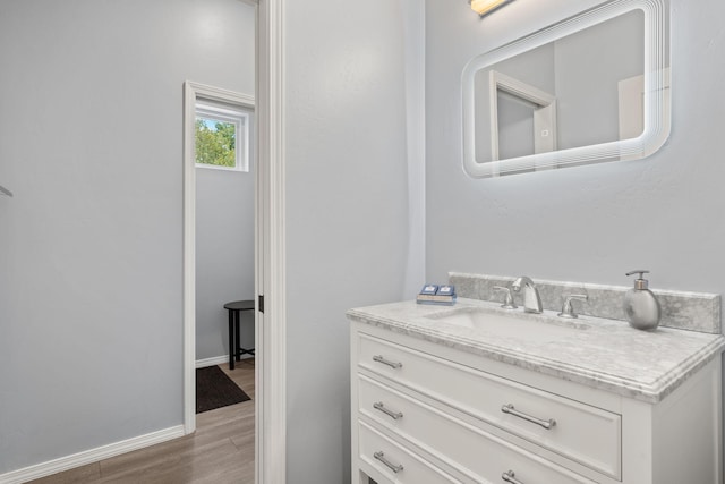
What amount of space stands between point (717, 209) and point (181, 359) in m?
2.58

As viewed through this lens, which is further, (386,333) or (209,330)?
(209,330)

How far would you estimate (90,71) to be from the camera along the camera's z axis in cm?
200

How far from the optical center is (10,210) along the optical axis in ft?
5.89

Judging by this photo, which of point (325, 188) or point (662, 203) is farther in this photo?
point (325, 188)

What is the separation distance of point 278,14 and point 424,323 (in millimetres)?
1236

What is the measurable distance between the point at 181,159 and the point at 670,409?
2455 mm

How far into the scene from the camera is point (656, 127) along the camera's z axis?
1.12 meters

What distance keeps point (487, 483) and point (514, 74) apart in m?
1.42

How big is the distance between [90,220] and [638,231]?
2470mm

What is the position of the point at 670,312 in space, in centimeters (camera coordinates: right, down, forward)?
(89, 20, 108)

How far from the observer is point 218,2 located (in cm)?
245

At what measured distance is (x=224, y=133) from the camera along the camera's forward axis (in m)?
3.69

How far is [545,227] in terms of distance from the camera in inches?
54.7

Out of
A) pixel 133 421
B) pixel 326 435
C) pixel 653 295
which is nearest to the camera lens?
pixel 653 295

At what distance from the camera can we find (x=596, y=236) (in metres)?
1.25

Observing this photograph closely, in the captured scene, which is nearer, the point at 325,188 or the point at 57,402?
the point at 325,188

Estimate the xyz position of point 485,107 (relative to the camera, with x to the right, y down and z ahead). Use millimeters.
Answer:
(527, -578, 1604)

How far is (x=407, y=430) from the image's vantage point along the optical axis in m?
1.12

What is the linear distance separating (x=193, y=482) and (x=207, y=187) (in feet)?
7.99

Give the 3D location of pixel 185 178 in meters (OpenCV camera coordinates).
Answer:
(-1.08, -0.39, 2.29)

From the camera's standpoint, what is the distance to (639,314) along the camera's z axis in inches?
40.6

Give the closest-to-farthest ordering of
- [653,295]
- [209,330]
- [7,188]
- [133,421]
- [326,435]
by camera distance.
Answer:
[653,295]
[326,435]
[7,188]
[133,421]
[209,330]
